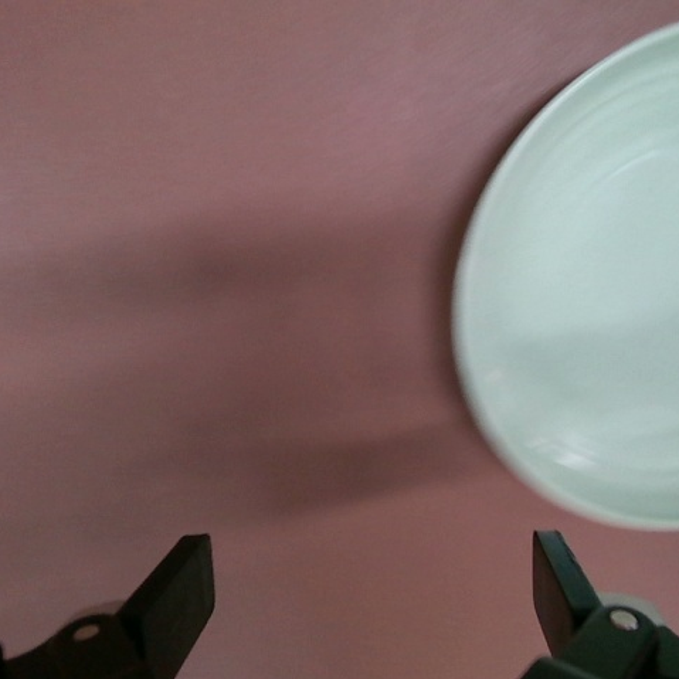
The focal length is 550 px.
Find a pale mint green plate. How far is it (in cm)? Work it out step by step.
Location: (665, 223)
Opposite edges: (657, 31), (657, 528)
Size in pixels = 528 - 31 = 497 px
Physical size ≈ 19.4 cm
Distance from the camera = focal length * physical size / size in pixels = 550 * 19.4 / 497 = 21.5 cm
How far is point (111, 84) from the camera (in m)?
0.197
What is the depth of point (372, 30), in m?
0.196
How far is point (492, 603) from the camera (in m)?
0.274
